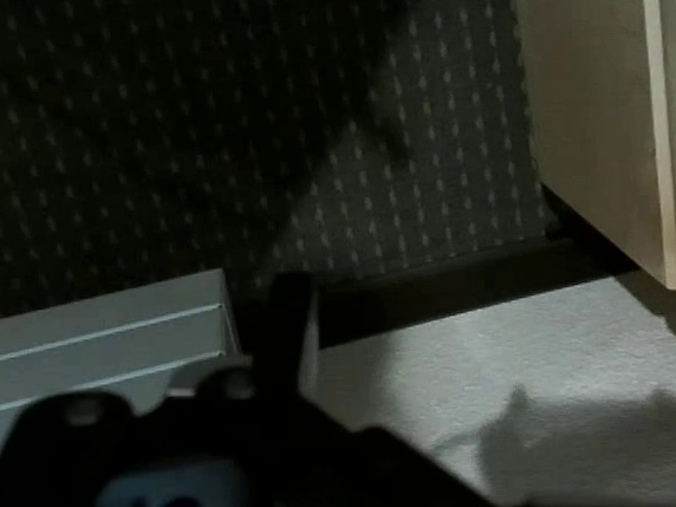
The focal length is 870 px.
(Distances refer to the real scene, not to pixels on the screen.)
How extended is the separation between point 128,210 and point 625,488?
1.737ft

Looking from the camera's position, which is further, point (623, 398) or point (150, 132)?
point (150, 132)

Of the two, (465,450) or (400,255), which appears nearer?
(465,450)

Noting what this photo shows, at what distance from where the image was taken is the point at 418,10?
0.81 meters

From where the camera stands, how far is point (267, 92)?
2.728ft

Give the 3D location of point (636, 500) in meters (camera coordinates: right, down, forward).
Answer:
(0.197, 0.162, 0.566)

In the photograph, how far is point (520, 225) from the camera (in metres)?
0.90

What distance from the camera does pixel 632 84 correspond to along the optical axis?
52.8cm

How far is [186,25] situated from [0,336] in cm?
31.7

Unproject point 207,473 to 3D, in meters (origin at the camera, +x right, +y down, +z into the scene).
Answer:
(-0.017, 0.028, 0.115)

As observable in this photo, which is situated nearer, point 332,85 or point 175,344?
point 175,344

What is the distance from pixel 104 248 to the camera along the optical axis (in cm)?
87.8

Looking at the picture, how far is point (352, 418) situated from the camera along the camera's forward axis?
2.395ft

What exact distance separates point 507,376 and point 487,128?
26.6 centimetres

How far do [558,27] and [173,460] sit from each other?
1.941 feet

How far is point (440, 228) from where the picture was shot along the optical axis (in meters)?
0.90

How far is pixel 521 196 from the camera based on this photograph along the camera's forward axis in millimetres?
888

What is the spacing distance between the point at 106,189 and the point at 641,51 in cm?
53.9

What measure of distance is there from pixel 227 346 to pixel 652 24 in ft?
1.15

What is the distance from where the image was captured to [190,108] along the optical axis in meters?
0.83

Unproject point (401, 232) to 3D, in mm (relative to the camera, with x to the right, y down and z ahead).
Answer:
(66, -22, 893)
